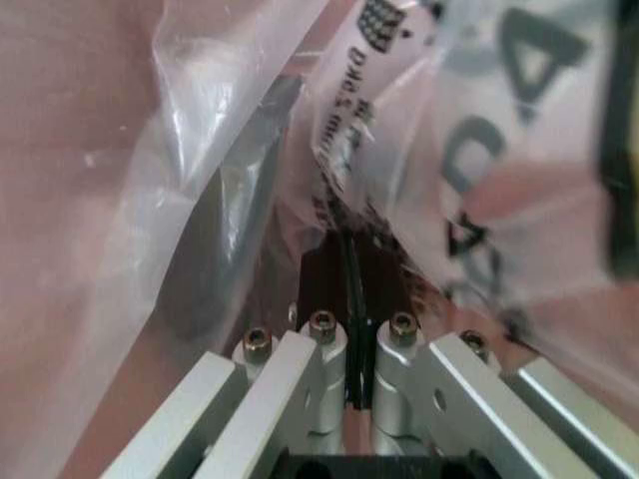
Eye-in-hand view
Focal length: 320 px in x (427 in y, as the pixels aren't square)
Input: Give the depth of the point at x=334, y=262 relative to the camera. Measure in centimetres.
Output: 11.6
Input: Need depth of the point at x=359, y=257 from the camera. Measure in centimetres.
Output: 11.7
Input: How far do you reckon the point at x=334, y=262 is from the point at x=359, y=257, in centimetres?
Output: 0.9
